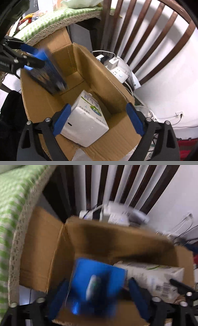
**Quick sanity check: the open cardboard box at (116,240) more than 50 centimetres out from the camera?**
no

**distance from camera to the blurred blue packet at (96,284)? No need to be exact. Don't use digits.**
ten centimetres

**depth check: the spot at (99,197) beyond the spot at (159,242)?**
yes

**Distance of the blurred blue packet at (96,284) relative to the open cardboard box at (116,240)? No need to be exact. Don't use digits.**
eighteen centimetres

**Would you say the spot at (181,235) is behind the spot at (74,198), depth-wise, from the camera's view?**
yes

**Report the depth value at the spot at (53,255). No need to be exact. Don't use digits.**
eighteen centimetres

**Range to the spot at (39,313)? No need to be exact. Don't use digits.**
five centimetres

